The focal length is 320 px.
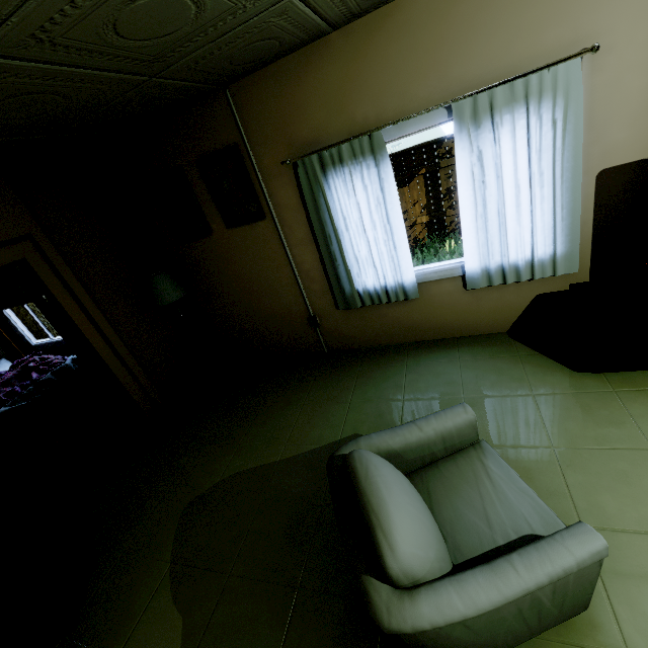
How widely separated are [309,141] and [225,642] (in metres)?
3.51

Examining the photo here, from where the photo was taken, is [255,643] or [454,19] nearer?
[255,643]

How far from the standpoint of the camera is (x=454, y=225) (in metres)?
7.35

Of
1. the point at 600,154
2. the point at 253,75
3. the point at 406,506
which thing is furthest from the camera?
the point at 253,75

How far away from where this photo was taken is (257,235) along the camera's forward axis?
342cm

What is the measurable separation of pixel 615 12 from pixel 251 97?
2520 mm

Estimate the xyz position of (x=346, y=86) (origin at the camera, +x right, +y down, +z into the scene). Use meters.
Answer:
(0.18, -1.86, 2.54)

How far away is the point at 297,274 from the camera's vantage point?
11.5 ft

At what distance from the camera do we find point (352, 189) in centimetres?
287

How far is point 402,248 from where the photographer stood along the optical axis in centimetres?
304

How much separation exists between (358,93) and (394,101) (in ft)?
0.94

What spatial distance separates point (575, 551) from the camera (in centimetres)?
110

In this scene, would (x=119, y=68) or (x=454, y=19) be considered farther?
(x=454, y=19)

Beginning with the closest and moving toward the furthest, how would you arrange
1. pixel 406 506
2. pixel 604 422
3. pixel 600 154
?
pixel 406 506 < pixel 604 422 < pixel 600 154

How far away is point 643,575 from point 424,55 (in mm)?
3275

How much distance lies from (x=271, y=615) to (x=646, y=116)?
392 centimetres

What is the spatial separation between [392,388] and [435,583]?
2006mm

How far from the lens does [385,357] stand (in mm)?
3516

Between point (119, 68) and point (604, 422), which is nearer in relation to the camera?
point (119, 68)

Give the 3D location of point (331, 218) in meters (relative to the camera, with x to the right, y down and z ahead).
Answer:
(0.07, -1.00, 3.05)

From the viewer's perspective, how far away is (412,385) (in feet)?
9.91

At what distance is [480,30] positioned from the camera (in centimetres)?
218

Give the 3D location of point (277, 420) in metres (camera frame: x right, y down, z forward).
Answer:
(-0.45, 0.95, 3.19)
